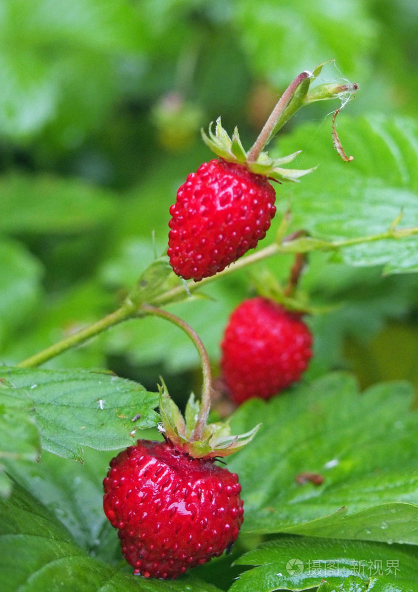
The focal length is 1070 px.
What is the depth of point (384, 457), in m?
0.131
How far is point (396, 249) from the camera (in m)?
0.129
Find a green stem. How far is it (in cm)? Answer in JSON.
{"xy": [203, 360], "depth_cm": 11.1}
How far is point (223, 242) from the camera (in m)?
0.104
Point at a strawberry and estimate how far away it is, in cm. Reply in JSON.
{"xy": [175, 493], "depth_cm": 10.7}
